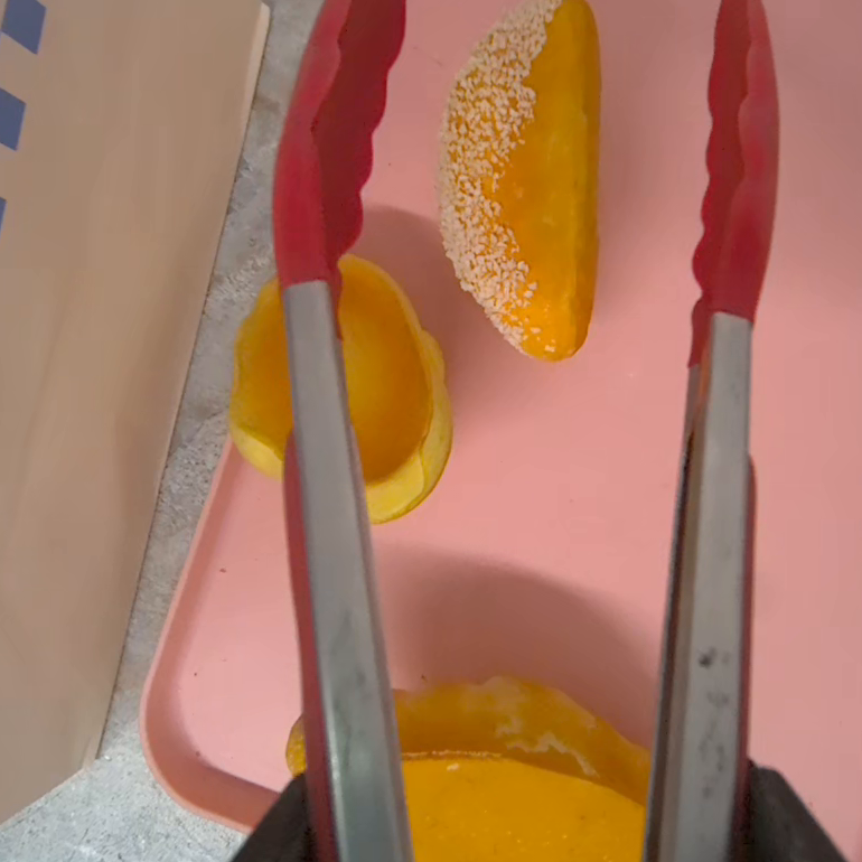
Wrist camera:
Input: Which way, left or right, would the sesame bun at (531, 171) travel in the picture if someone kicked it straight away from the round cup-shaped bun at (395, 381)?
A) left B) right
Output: B) right
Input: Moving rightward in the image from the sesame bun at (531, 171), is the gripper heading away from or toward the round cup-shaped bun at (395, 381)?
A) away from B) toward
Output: A) away from
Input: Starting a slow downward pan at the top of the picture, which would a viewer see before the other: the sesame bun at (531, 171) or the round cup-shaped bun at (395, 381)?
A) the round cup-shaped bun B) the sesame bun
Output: B) the sesame bun
